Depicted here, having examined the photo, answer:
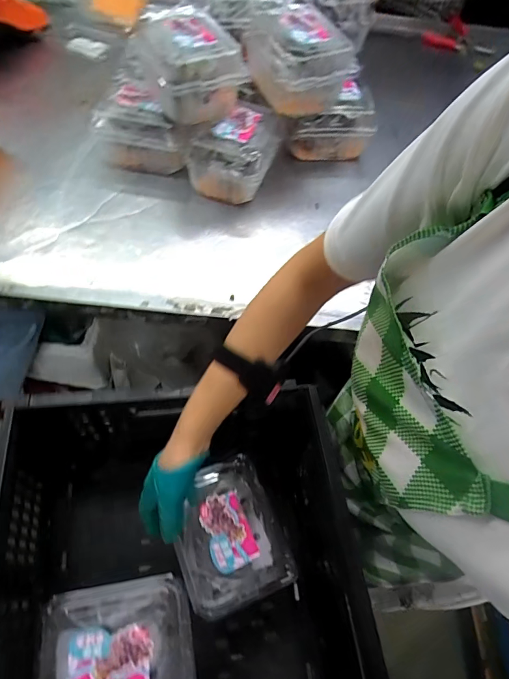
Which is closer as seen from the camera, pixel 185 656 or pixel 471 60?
pixel 185 656

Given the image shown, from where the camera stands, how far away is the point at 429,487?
239 millimetres

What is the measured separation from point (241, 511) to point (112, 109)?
2.305 ft

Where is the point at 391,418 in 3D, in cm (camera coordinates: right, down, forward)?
(9.2, 5.3, 27.4)

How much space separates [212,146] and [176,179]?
12.1cm

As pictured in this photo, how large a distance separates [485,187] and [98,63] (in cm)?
115.6

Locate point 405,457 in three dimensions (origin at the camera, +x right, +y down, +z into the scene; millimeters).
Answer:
(96, 76, 260)

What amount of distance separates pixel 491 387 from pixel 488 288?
51 mm

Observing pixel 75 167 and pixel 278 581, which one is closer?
pixel 278 581

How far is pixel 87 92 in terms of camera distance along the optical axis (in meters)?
0.844

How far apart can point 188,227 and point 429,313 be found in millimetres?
532

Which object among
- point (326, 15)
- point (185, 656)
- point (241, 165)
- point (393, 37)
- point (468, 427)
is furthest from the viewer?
point (393, 37)

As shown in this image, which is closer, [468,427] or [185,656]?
[468,427]

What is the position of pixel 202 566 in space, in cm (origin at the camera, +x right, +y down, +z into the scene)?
(-7.0, 30.1, 52.4)

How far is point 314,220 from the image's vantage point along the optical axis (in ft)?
2.502

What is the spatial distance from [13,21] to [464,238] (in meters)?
1.244

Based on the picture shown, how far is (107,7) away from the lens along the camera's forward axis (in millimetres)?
1135

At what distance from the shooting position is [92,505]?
25.32 inches

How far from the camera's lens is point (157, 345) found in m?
1.036

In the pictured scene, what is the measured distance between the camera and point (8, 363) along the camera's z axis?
32.91 inches

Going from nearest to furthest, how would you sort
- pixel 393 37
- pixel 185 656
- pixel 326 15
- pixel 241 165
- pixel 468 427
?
pixel 468 427 → pixel 185 656 → pixel 241 165 → pixel 326 15 → pixel 393 37

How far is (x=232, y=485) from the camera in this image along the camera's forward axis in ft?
1.887

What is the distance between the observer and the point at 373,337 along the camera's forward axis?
11.50 inches
